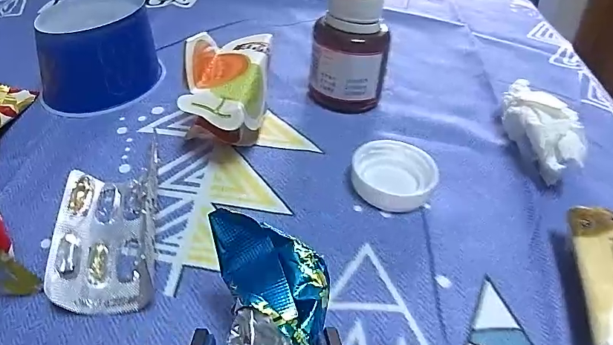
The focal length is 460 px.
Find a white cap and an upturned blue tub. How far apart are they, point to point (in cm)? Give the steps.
White cap: at (394, 174), depth ~ 20.6 cm
Upturned blue tub: at (99, 57), depth ~ 23.2 cm
Offset in the image plane ~ 16.8 cm
Depth offset = 23.2 - 20.6 = 2.6 cm
Straight-line distance = sqrt(offset in the image plane**2 + depth offset**2) = sqrt(16.8**2 + 2.6**2) = 17.0 cm
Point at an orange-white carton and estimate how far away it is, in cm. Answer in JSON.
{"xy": [226, 91], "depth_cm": 20.5}
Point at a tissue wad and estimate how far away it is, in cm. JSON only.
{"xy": [545, 128], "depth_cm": 19.9}
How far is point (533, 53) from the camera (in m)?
0.337
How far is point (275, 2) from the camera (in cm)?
37.3
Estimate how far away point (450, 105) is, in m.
0.264
